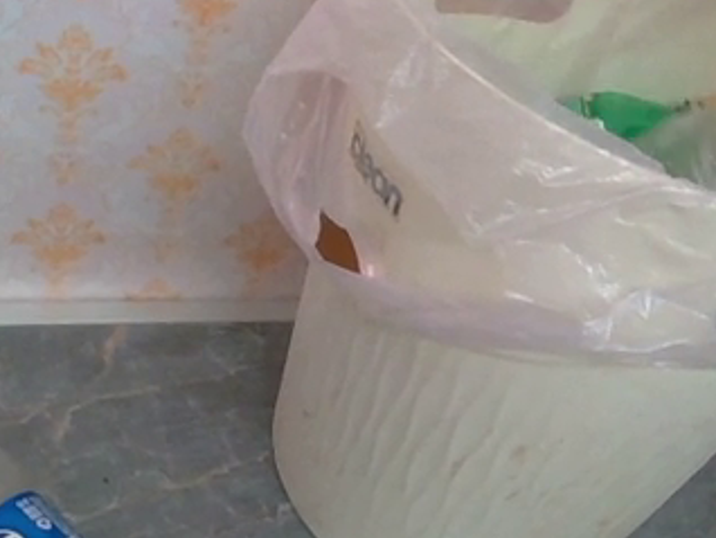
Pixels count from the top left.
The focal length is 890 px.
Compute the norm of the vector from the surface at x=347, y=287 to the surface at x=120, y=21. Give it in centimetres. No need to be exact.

roughly 23 centimetres

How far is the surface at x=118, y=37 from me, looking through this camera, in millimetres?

497 millimetres.

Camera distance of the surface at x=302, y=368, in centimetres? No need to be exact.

I'd say 47 centimetres.

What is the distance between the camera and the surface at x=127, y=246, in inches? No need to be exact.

Estimated at 23 inches.

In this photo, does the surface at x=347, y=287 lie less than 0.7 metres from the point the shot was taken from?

yes

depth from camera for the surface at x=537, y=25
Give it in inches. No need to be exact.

Its depth is about 20 inches.

